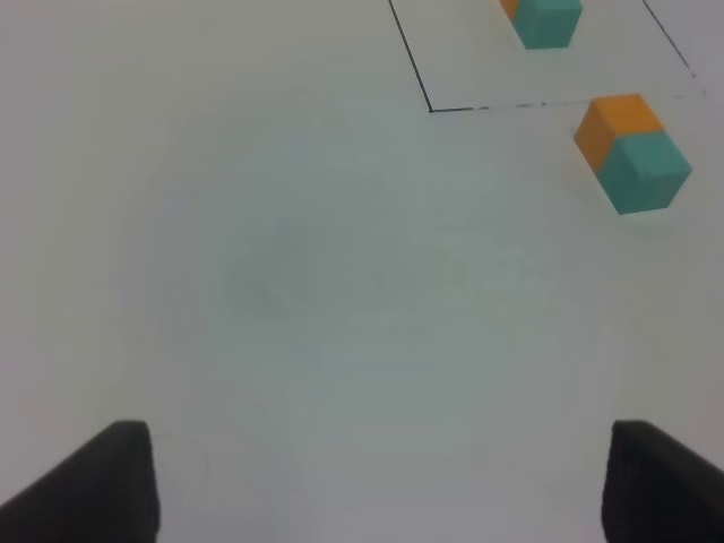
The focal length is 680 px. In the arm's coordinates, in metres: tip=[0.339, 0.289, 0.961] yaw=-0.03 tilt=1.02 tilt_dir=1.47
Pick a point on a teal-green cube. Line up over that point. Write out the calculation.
Teal-green cube: at (645, 170)
Going straight down, the gripper lands: below the picture
Error right in the picture ≈ 0.207 m
Error up in the picture ≈ 0.274 m
Picture right, in the arm's axes = (cos(yaw), sin(yaw)) = (cos(-0.03), sin(-0.03)) = (1.000, -0.030)
Picture up, in the arm's axes = (-sin(yaw), cos(yaw)) = (0.030, 1.000)
Move = error right · picture right + error up · picture up = 0.207 · (1.000, -0.030) + 0.274 · (0.030, 1.000) = (0.215, 0.268) m
Goal = tip + move = (0.339, 0.289) + (0.215, 0.268) = (0.554, 0.557) m
Distance to move = √(0.215² + 0.268²) = 0.344 m
Already lined up (within 0.02 m)? 0.344 ≥ 0.02, so no
